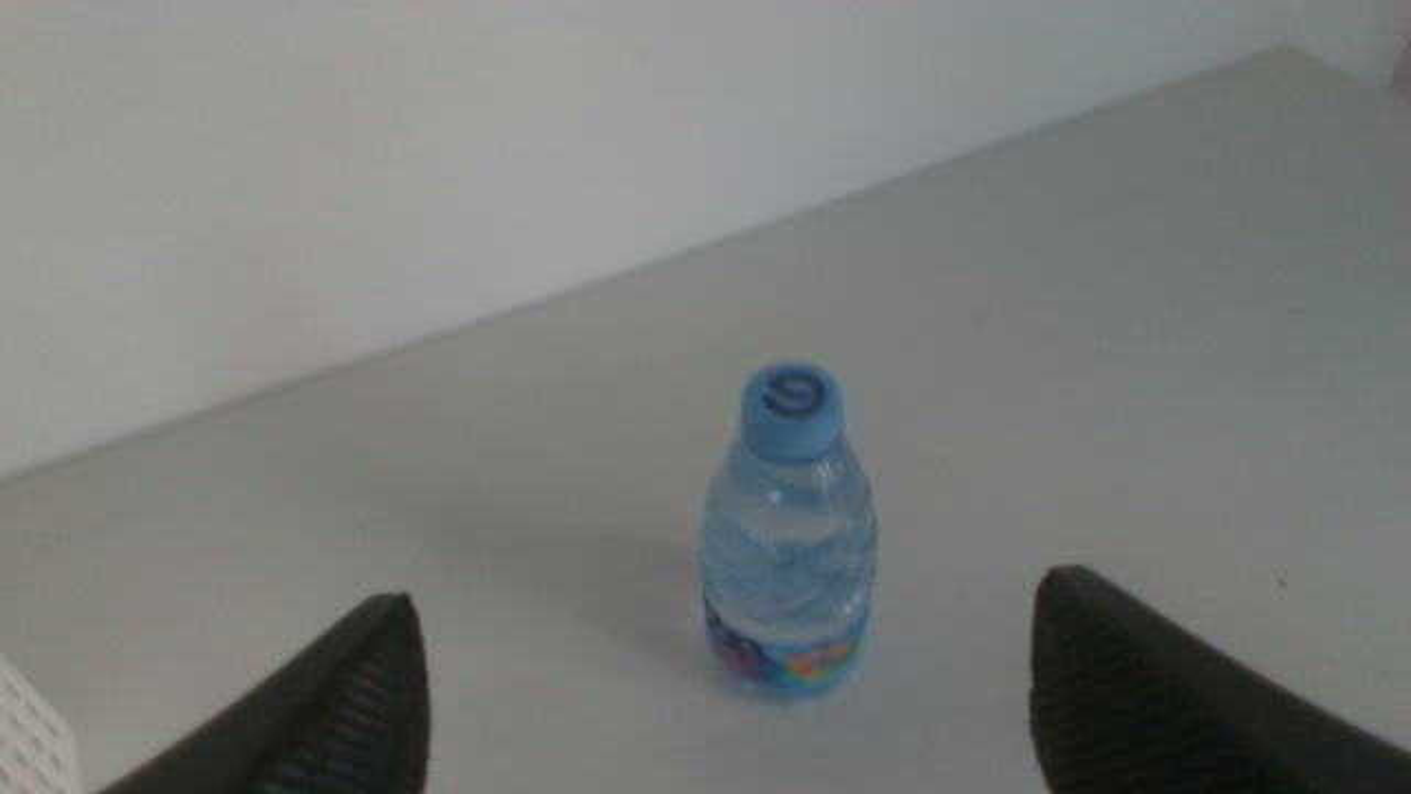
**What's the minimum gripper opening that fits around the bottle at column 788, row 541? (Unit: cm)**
About 6.3 centimetres.

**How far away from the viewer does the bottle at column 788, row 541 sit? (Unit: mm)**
About 320 millimetres.

